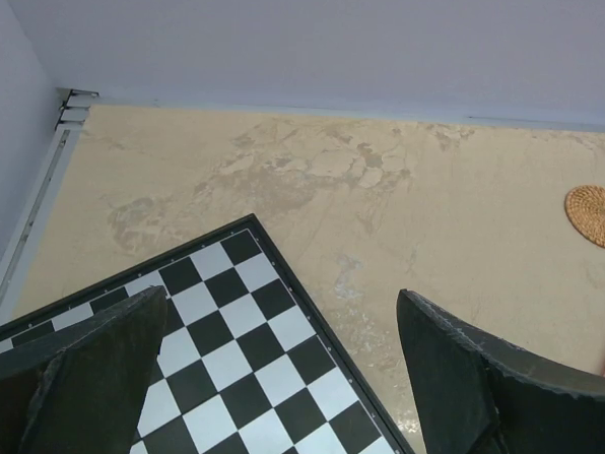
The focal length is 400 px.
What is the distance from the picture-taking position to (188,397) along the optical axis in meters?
0.347

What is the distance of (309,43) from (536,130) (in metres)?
0.384

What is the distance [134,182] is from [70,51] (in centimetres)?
21.7

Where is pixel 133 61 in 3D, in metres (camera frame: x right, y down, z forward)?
(-0.238, -0.233, 0.556)

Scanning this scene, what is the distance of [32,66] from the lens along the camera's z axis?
0.531 meters

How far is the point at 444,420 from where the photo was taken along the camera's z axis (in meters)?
0.100

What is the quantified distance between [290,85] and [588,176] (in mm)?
460

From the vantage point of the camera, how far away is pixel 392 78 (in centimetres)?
59.0

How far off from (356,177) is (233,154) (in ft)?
0.551

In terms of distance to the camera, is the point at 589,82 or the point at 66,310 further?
the point at 589,82

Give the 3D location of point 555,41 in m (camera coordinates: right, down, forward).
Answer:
(0.350, -0.256, 0.543)

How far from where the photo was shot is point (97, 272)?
1.395 ft

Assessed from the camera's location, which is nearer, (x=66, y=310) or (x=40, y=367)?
(x=40, y=367)

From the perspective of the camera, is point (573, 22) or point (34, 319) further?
point (573, 22)

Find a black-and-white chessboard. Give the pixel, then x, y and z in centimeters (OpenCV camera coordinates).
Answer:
(246,372), at (-5.2, 13.4, 36.4)

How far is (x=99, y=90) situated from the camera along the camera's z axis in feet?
1.944

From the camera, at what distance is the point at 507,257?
48.6 cm

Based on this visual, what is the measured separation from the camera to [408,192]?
0.528m
